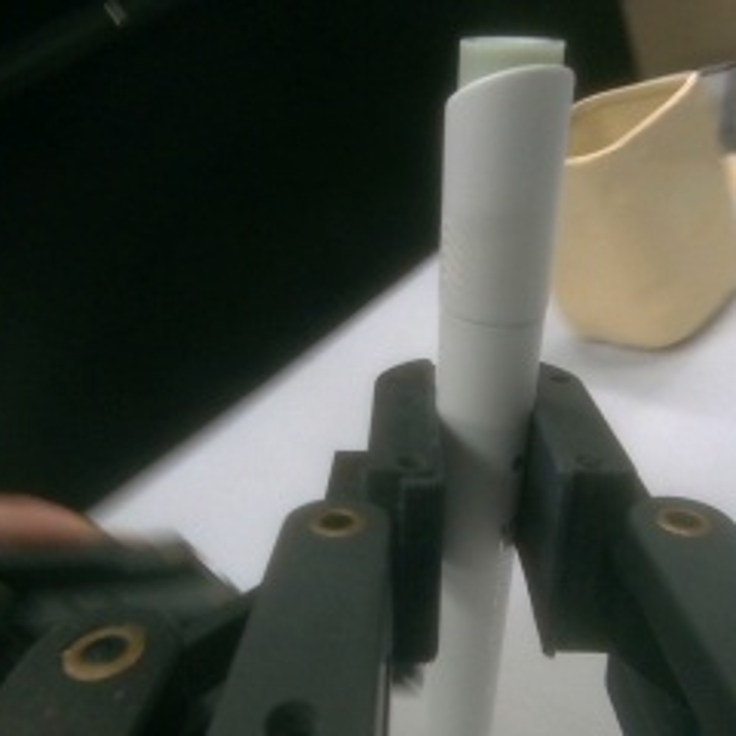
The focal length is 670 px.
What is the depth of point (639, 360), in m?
0.342
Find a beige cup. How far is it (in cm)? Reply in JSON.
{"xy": [651, 265], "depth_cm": 30.5}
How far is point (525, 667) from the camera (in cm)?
23.4
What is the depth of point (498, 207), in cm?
7.2
